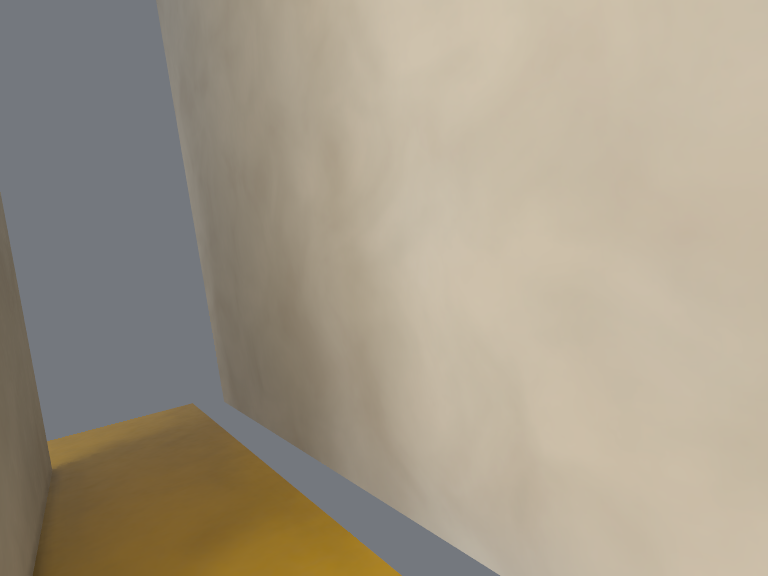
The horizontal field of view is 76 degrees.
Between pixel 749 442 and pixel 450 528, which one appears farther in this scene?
pixel 450 528

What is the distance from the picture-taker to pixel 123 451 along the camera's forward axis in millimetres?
2333

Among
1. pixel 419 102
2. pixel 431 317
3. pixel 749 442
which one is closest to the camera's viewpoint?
pixel 749 442

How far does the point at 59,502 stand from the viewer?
1818mm

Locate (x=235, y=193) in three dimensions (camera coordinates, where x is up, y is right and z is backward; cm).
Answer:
(41.9, -65.8, -219.7)

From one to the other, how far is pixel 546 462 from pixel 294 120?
1215 millimetres

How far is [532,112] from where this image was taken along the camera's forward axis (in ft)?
2.588

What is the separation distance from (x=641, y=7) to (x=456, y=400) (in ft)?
2.505

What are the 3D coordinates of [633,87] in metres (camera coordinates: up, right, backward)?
(0.262, 0.326, -0.648)

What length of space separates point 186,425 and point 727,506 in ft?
8.299

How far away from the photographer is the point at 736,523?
0.623 meters

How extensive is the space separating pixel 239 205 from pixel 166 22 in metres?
1.438

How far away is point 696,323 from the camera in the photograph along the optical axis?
2.056ft

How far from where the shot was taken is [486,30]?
84.3 centimetres

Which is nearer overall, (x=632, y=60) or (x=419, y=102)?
(x=632, y=60)

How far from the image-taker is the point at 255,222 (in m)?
2.026

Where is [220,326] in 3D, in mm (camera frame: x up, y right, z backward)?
(-220, -934, -2831)

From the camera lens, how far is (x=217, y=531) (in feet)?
4.639

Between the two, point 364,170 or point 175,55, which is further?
point 175,55

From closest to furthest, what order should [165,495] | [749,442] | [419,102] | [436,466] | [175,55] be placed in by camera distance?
[749,442]
[419,102]
[436,466]
[165,495]
[175,55]

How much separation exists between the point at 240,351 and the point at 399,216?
1667mm

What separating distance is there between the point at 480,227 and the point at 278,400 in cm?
148.4

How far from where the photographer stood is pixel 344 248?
140.2cm
